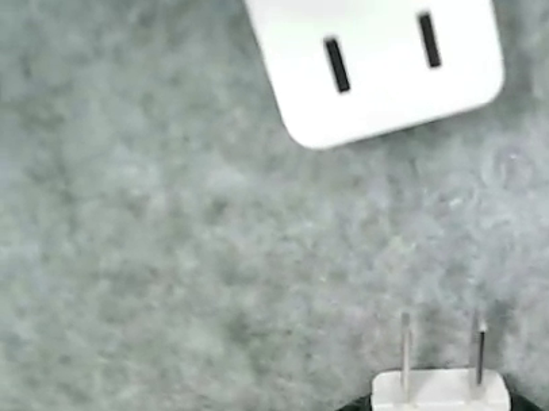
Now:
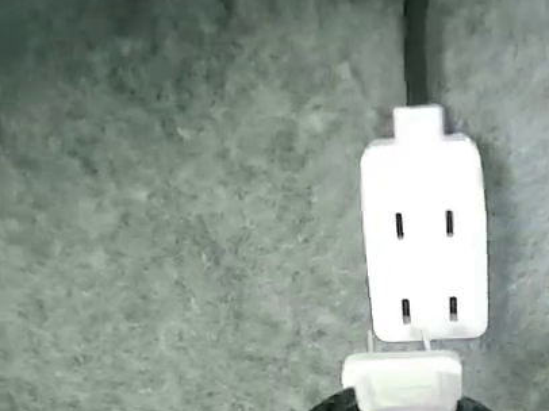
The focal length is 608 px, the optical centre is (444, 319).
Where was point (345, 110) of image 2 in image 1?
out of view
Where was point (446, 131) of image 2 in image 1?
out of view
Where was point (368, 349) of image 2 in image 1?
[309, 222]
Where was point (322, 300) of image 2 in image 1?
[204, 140]
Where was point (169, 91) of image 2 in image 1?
out of view
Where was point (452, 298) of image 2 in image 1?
[424, 26]
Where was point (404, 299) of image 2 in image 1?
[331, 47]
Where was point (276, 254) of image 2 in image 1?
[99, 64]
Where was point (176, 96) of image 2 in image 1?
out of view
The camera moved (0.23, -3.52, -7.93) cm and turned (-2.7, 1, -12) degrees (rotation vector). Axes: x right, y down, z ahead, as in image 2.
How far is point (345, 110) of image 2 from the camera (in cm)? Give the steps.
Same point in image 1: out of view, so can't triangulate
Depth by eye: about 15.2 cm
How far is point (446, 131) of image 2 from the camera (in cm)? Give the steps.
Same point in image 1: out of view, so can't triangulate
Depth by eye: about 15.5 cm
